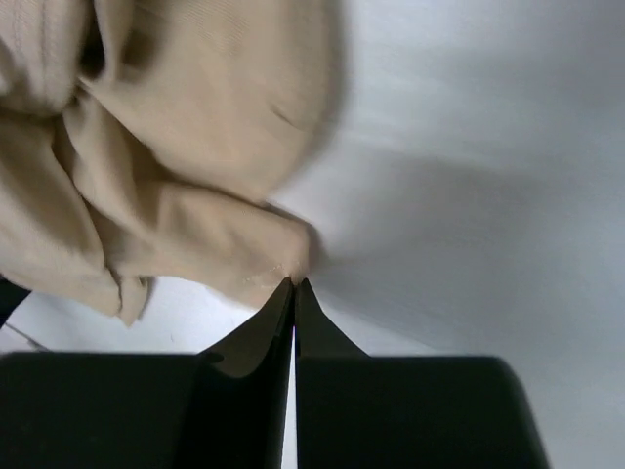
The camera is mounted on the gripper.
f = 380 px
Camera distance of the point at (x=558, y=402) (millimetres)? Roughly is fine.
140 mm
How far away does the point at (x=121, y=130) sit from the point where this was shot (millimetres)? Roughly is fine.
136 mm
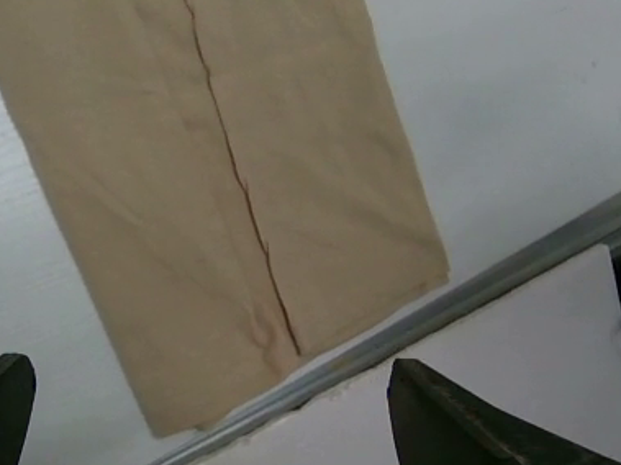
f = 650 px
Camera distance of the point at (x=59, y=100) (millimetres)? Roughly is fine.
350 mm
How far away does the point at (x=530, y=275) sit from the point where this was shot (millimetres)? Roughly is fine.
527 mm
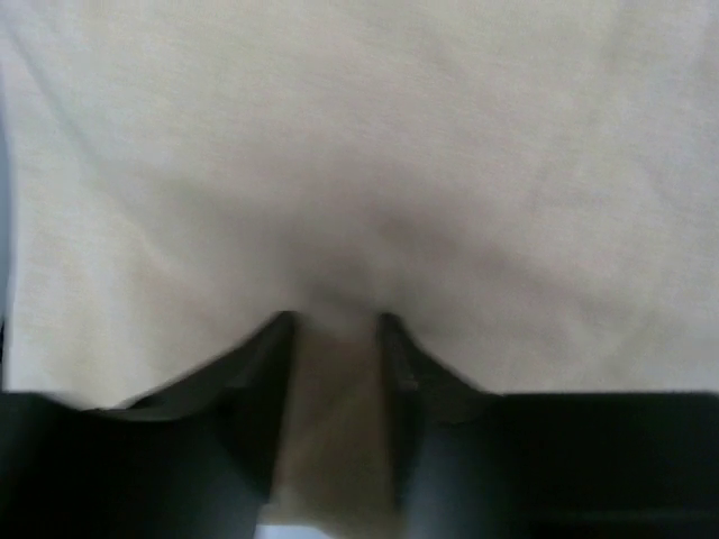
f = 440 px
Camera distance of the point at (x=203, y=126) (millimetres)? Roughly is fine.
146 mm
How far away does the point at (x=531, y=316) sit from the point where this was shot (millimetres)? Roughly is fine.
144 mm
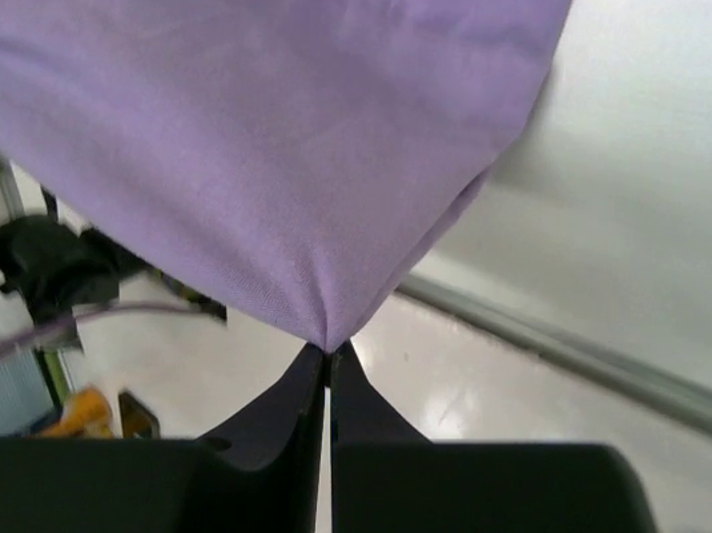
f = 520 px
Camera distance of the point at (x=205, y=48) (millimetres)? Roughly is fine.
204 mm
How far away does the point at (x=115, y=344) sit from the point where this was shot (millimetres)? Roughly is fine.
712 mm
